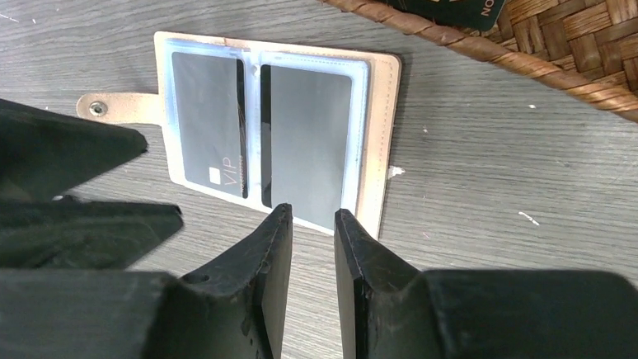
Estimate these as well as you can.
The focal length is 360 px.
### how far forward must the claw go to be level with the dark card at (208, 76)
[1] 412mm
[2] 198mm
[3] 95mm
3

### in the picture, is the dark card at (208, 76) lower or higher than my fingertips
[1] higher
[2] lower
1

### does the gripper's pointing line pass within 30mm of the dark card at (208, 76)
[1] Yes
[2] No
2

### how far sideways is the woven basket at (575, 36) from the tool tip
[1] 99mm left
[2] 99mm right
2

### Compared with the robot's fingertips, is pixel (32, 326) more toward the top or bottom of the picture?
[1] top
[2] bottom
2

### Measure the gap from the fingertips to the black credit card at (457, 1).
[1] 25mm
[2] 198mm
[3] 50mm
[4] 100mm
4

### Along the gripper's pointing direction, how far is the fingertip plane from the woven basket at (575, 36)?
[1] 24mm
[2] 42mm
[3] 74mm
2

